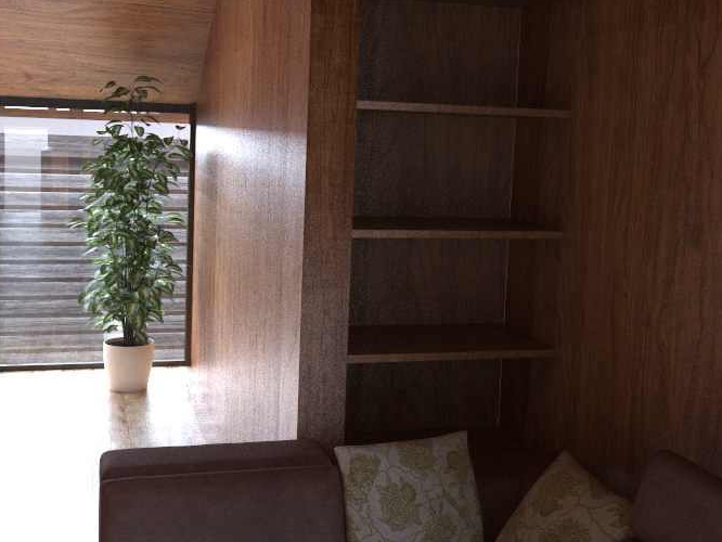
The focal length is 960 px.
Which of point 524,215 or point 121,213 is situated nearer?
point 524,215

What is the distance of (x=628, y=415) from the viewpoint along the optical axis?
8.79ft

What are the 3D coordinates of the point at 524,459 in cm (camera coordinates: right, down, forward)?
(50, 57, 296)

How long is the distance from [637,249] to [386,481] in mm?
926

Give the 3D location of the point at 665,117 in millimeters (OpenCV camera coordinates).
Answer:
(793, -400, 2485)

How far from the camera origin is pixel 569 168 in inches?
118

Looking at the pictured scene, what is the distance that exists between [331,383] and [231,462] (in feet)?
1.38

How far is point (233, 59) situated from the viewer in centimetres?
413

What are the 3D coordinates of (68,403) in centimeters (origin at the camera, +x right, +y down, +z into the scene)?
(-149, 68, 496)

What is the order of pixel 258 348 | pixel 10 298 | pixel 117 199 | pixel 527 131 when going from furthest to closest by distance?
pixel 10 298 → pixel 117 199 → pixel 258 348 → pixel 527 131

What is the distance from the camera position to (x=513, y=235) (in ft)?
9.75

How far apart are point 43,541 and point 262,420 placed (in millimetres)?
850

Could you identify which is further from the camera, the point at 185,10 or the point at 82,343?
the point at 82,343

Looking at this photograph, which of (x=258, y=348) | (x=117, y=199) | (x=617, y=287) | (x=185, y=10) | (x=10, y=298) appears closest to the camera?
(x=617, y=287)

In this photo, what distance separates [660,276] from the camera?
2.52 meters

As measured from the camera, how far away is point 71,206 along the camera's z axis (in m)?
5.50

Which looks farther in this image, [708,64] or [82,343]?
[82,343]

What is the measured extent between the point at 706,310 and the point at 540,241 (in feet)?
2.97

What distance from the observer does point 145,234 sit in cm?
512

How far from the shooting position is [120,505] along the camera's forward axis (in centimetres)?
241

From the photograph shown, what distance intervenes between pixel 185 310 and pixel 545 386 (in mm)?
3091

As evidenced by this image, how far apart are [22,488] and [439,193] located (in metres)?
2.02

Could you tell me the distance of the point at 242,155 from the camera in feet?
12.8
